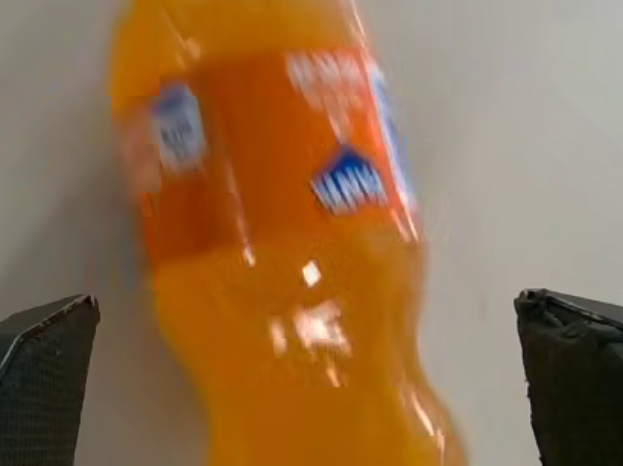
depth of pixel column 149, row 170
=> Approx. 11.4 centimeters
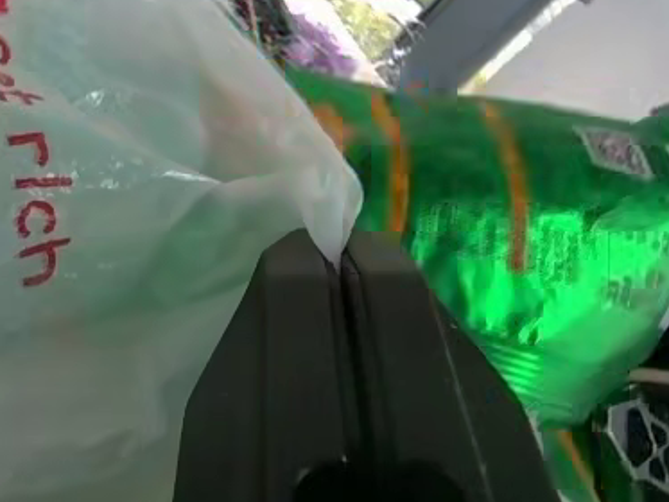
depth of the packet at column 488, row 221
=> Approx. 11.6 centimeters
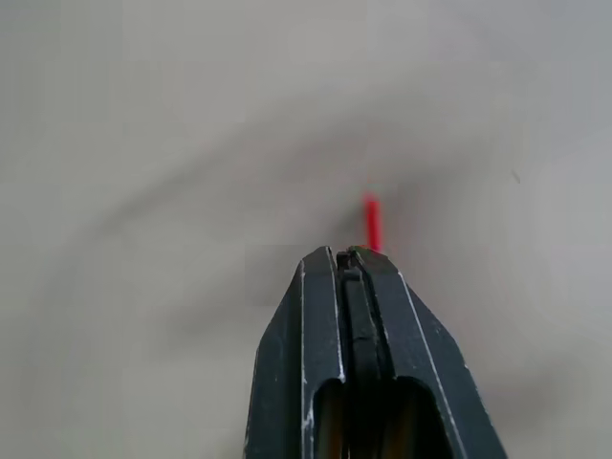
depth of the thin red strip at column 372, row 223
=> Approx. 11.6 centimeters
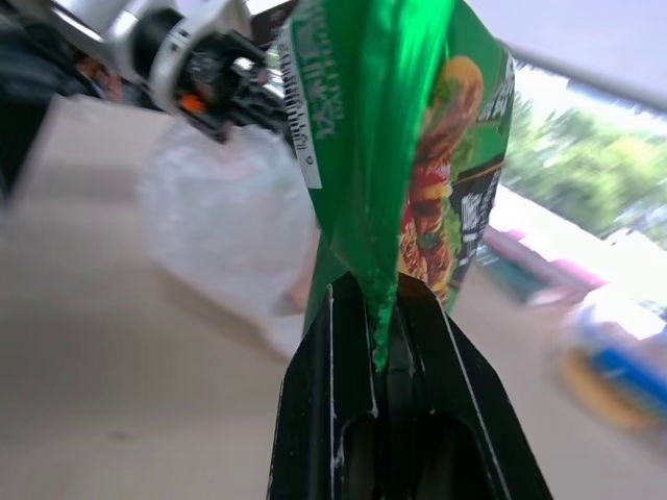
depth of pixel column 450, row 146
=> Approx. 10.7 centimeters
